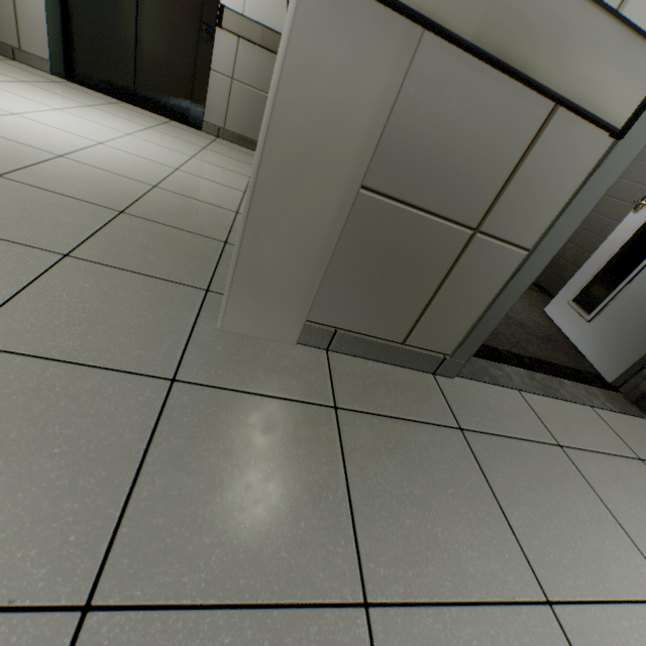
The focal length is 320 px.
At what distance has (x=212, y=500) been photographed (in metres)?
0.71

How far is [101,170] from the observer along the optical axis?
6.22ft

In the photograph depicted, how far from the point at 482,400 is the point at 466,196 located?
0.87 meters

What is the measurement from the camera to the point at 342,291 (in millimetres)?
1147

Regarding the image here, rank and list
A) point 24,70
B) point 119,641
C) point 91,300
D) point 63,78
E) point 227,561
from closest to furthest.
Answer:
point 119,641, point 227,561, point 91,300, point 24,70, point 63,78

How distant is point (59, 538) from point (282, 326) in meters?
0.78

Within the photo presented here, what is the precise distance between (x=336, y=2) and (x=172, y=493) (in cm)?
111

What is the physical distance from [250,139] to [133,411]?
3.92m

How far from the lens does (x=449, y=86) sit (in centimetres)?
82

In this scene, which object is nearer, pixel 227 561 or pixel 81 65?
pixel 227 561

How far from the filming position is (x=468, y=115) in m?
0.86

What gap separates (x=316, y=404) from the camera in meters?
1.04

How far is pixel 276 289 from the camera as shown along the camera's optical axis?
3.56ft

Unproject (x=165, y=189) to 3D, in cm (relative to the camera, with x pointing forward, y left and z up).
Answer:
(201, 98, 83)

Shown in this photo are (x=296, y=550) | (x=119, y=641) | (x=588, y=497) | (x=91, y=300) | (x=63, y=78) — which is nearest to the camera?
(x=119, y=641)

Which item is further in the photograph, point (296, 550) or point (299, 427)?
point (299, 427)

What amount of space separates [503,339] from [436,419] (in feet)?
3.65

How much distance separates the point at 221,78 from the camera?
3508 millimetres

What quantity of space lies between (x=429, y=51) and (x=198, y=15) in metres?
3.84

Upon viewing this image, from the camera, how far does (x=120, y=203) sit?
5.42 ft

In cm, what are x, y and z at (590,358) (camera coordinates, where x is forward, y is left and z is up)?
(221, -184, -25)

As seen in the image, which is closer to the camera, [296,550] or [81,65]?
[296,550]

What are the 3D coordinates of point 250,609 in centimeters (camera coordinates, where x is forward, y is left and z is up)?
(59, 13, -52)
